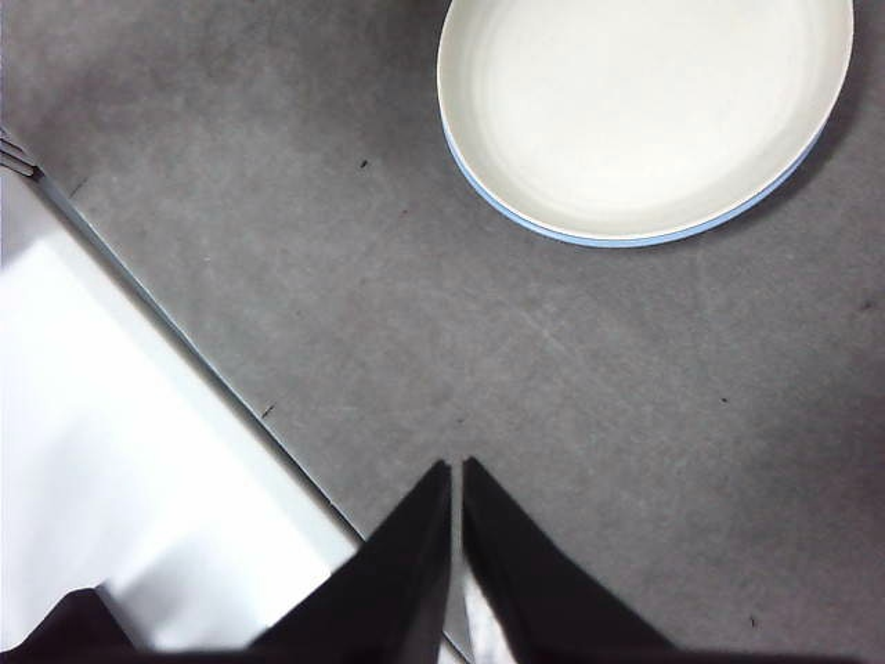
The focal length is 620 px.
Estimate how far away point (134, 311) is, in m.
0.394
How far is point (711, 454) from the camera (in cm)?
29.5
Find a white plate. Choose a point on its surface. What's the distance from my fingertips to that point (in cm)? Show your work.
Where the fingertips would meet: at (458, 479), depth ≈ 12.3 cm
White plate: at (613, 123), depth ≈ 33.7 cm
Ahead = object depth - fingertip depth = 33.7 - 12.3 = 21.4 cm
Right of the fingertips ≈ 8.5 cm
Down from the fingertips ≈ -14.1 cm
Distance = sqrt(ahead^2 + right^2 + down^2) = sqrt(21.4^2 + 8.5^2 + (-14.1)^2) = 27.0 cm
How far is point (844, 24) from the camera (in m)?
0.287
